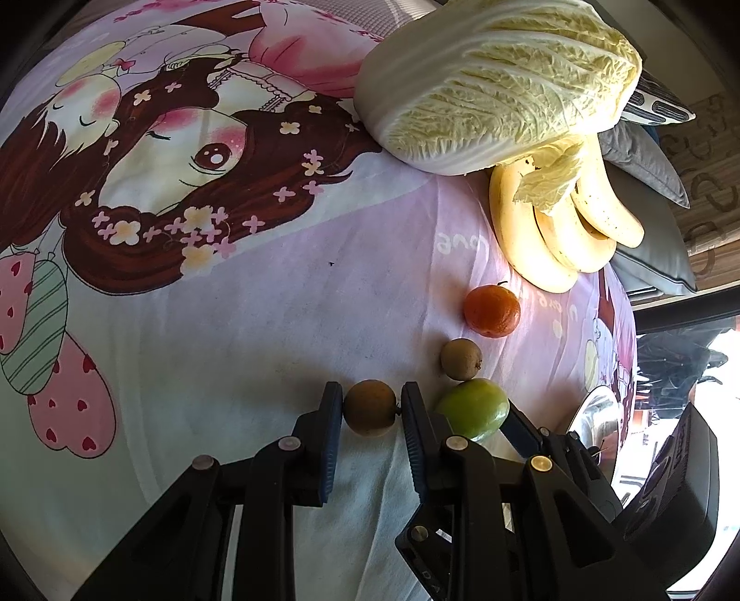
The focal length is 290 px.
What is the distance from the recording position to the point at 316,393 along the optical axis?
129 mm

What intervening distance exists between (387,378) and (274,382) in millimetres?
58

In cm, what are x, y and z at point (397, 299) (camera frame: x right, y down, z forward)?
(1.6, -1.0, 15.4)

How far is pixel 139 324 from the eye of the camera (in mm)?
97

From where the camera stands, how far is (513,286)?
20.8cm

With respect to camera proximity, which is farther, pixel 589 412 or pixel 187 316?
pixel 589 412

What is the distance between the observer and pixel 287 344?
127mm

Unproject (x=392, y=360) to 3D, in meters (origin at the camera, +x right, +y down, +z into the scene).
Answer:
(0.013, 0.023, 0.149)

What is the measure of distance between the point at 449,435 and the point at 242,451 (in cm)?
9.0

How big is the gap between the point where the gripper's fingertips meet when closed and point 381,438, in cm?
3.1

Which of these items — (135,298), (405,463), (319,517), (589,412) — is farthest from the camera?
(589,412)

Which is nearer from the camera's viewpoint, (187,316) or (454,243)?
(187,316)

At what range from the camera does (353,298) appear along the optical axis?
0.14m

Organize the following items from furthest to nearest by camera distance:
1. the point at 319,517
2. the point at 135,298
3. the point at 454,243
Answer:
the point at 454,243
the point at 319,517
the point at 135,298

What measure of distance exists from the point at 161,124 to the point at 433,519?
0.25 metres

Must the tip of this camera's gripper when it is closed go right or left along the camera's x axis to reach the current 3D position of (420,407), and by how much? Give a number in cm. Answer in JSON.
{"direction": "right", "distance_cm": 2.0}

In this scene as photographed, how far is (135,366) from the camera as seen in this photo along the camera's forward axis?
0.307 feet

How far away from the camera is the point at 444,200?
0.599ft

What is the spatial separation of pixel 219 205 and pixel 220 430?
0.11m

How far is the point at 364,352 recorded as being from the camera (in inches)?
5.61

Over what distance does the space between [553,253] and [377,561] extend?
262 millimetres

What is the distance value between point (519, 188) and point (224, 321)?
0.17 metres

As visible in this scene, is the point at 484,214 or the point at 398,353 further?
the point at 484,214

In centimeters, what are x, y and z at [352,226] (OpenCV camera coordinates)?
(-0.9, -5.0, 15.0)

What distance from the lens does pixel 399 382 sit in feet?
0.49

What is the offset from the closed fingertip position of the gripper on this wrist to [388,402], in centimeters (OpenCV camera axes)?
(0.9, 0.1, -1.3)

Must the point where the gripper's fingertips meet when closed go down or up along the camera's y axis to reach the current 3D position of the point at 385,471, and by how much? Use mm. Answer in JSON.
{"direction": "down", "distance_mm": 48}
